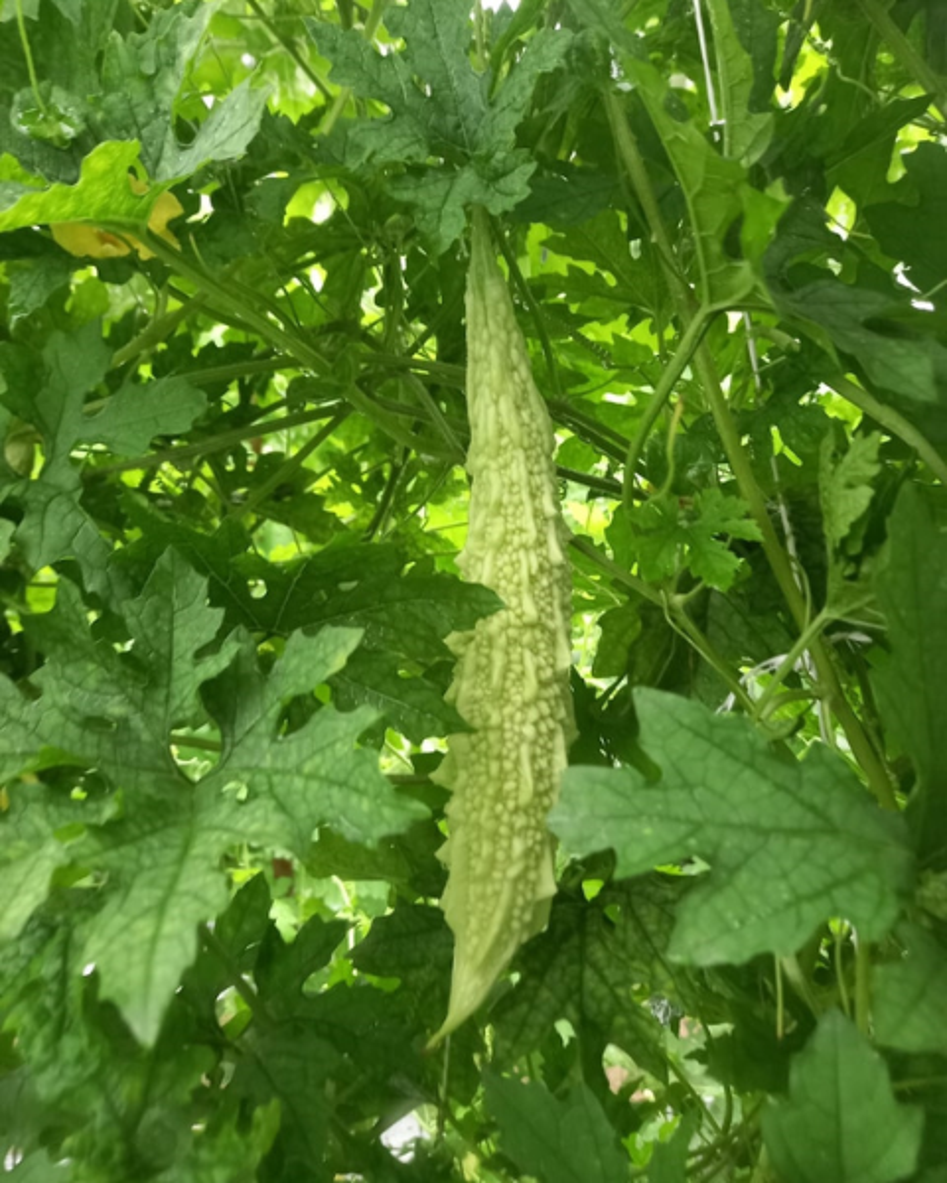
<question>Find which of the bitter gourd and the green leaf at column 740, row 833 lies farther from the camera. Use a full sentence.</question>
<answer>When the bitter gourd and the green leaf at column 740, row 833 are compared by camera distance, the farther is the bitter gourd.</answer>
<question>Find which of point column 701, row 835 and point column 419, row 854 lies farther from the camera. Use a full sentence.</question>
<answer>When point column 701, row 835 and point column 419, row 854 are compared by camera distance, the farther is point column 419, row 854.</answer>
<question>Find which of point column 377, row 223 and point column 62, row 1004 lies farther from the camera. Use a full sentence.</question>
<answer>When point column 377, row 223 and point column 62, row 1004 are compared by camera distance, the farther is point column 377, row 223.</answer>
<question>Give me the range from the camera to the thin green stem at column 742, row 460. In millimetres, please. A rough figure will do. Use a full sentence.</question>
<answer>The distance between the lens and the thin green stem at column 742, row 460 is 608 millimetres.</answer>
<question>Is it more than 300 millimetres from the camera to the yellow flower?</question>
<answer>yes</answer>
<question>Measure the thin green stem at column 742, row 460 to the yellow flower at column 115, row 243, straight line. In millimetres, please. A rough figure will do. Use a full sentence.</question>
<answer>A string stretched from the thin green stem at column 742, row 460 to the yellow flower at column 115, row 243 would measure 237 millimetres.</answer>
<question>Roughly how far is the green leaf at column 740, row 833 from the bitter gourd at column 504, row 655 in the actual scene (millimetres)? A rough figure will do. Use a full sentence.</question>
<answer>Taking depth into account, the green leaf at column 740, row 833 and the bitter gourd at column 504, row 655 are 112 millimetres apart.</answer>
<question>What's the 3D distance point column 377, row 223 to point column 62, row 1004 (millimetres)? A rough figure will do. Use a full sentence.</question>
<answer>Going straight from point column 377, row 223 to point column 62, row 1004 covers 317 millimetres.</answer>
